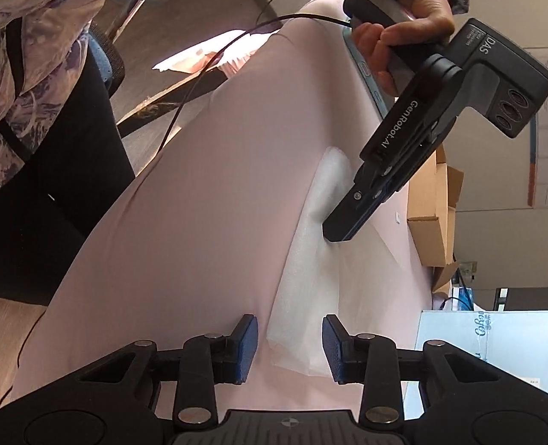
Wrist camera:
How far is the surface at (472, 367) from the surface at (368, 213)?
approx. 16.2 cm
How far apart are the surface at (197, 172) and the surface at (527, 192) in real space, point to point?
approx. 233.0 cm
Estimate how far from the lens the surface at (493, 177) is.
approx. 173.0 cm
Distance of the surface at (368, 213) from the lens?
approx. 21.9 cm
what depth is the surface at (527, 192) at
approx. 166.6 cm
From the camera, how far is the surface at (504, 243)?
approx. 211.6 cm
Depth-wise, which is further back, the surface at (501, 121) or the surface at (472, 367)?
the surface at (501, 121)
